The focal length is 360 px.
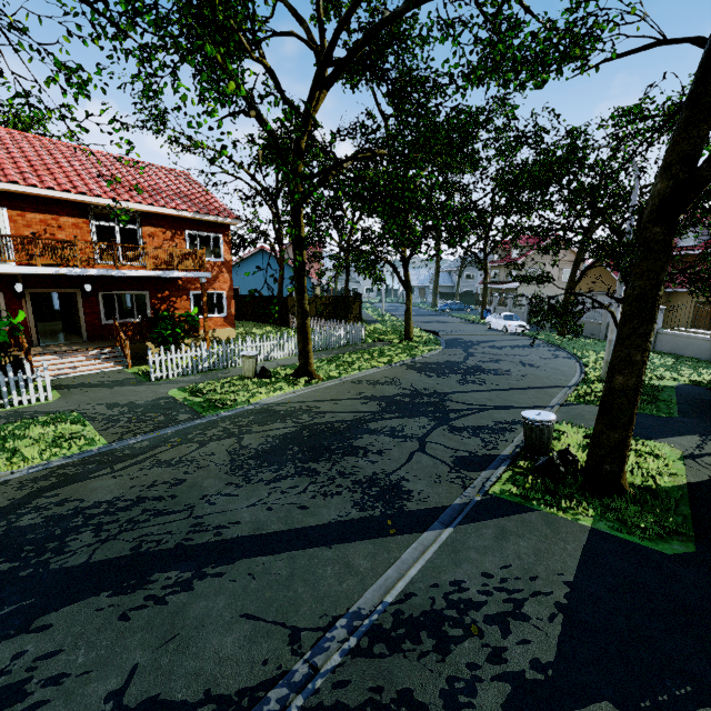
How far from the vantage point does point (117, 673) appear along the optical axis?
337 centimetres

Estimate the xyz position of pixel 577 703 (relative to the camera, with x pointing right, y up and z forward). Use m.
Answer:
(1.94, -3.04, 3.11)

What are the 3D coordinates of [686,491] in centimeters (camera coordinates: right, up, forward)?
(589, -243, 634)

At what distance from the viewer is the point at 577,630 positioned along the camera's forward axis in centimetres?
377

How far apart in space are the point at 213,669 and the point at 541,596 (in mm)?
3651

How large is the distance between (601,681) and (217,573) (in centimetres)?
423

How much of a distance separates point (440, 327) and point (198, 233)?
2037 cm

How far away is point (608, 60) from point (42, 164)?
64.3 ft

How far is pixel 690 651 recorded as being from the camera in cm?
354

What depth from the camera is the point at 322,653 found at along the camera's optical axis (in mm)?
3607

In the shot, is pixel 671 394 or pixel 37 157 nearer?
pixel 671 394

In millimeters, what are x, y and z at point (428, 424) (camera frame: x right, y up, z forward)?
(1932, -1843, 9438)

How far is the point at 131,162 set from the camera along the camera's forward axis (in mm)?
19078

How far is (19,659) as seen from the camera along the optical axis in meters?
3.48

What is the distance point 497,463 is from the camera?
7.50m

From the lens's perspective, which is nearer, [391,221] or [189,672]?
[189,672]

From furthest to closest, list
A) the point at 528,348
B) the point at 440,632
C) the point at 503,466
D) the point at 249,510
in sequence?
the point at 528,348 > the point at 503,466 > the point at 249,510 > the point at 440,632

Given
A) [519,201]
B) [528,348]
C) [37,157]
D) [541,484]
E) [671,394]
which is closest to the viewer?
[541,484]

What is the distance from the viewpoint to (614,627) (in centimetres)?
380

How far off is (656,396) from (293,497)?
41.4 feet

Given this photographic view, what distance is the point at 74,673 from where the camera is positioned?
132 inches

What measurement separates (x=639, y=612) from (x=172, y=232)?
2019 centimetres

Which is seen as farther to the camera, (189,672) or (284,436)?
(284,436)
